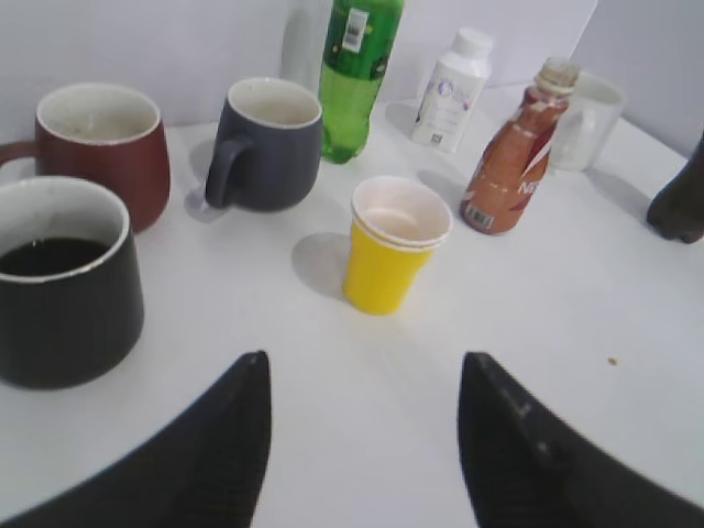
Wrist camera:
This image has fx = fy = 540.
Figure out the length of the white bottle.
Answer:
12.5 centimetres
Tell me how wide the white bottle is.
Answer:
5.3 centimetres
